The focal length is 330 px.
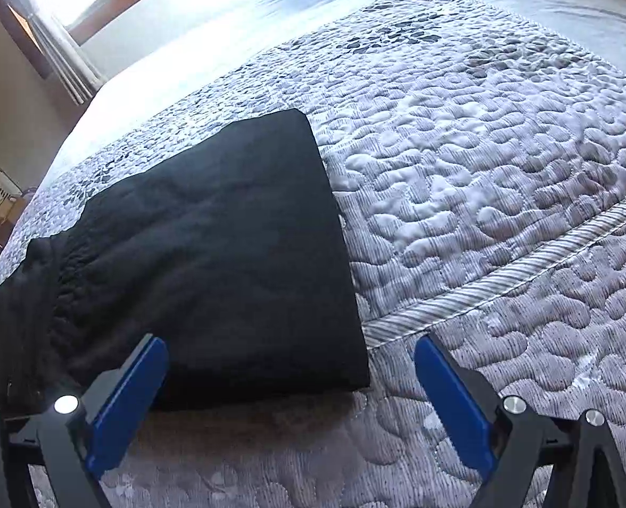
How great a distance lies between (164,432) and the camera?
18.2 cm

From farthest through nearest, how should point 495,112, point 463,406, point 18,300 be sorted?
point 18,300 > point 495,112 > point 463,406

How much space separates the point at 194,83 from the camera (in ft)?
2.14

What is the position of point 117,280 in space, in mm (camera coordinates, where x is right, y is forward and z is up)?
(-130, 192, -18)

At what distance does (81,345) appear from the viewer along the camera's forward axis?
0.18 m

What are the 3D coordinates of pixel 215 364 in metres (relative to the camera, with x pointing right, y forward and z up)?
(-0.047, 0.148, -0.054)

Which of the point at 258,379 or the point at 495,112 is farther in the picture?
the point at 495,112

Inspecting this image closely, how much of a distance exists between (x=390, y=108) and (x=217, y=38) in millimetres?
912

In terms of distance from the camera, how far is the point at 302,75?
1.415ft

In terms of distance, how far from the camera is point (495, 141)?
216 mm

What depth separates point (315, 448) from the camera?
0.15m

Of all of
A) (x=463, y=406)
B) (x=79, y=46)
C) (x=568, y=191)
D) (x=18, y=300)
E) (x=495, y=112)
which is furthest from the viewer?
(x=79, y=46)

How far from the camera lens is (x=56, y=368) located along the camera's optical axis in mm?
188

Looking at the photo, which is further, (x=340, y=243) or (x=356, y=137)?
(x=356, y=137)

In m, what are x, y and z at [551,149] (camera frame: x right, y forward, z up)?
(0.182, 0.191, 0.078)

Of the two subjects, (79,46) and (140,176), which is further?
(79,46)

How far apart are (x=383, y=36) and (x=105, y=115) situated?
920 millimetres

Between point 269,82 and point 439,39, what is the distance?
26.7 cm

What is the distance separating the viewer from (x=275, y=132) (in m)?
0.23

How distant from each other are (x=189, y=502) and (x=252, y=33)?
97.8 cm

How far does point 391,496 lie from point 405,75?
0.37 meters

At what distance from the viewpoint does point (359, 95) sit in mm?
316

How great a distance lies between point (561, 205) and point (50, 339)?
401 mm
